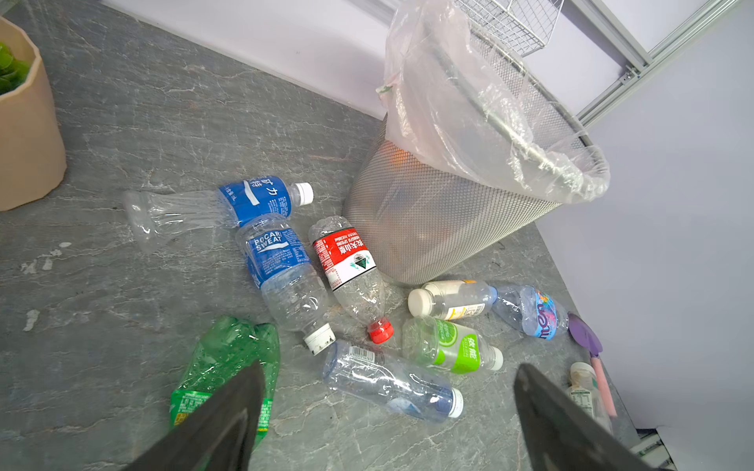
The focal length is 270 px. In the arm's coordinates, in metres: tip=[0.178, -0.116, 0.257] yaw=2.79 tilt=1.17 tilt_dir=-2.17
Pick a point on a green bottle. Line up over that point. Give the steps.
Green bottle: at (441, 344)
Where the gripper would land: (256, 425)
Gap right in the picture ≈ 0.201 m
Gap up in the picture ≈ 0.082 m
Picture right, in the arm's axes = (cos(yaw), sin(yaw)) = (cos(2.79), sin(2.79)) = (-0.939, 0.344)
Picture up, in the arm's axes = (-sin(yaw), cos(yaw)) = (-0.344, -0.939)
Move = gap right * picture right + gap up * picture up = 0.201 * (-0.939, 0.344) + 0.082 * (-0.344, -0.939) = (-0.217, -0.008) m
Target = tip + move = (0.178, -0.116) + (-0.217, -0.008) = (-0.039, -0.124) m
Distance to move = sqrt((-0.217)^2 + (-0.008)^2) = 0.217 m
Lined up before the move (within 0.02 m)? 0.217 >= 0.02, so no
